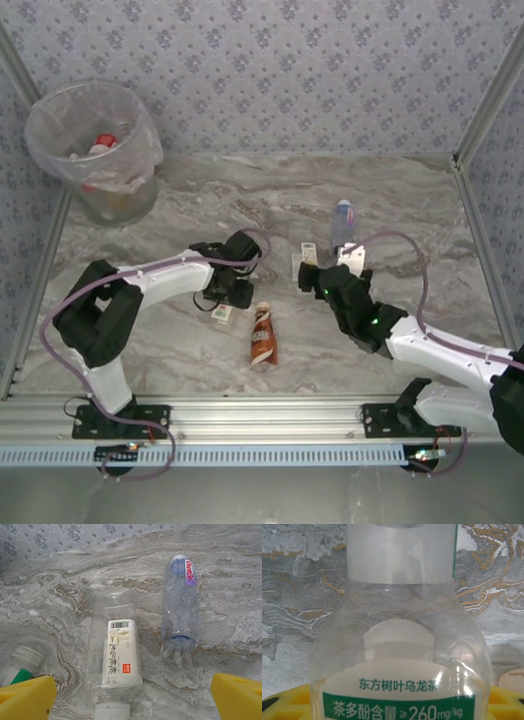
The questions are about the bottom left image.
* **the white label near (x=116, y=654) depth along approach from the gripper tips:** 9.2 cm
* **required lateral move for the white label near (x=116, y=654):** Left
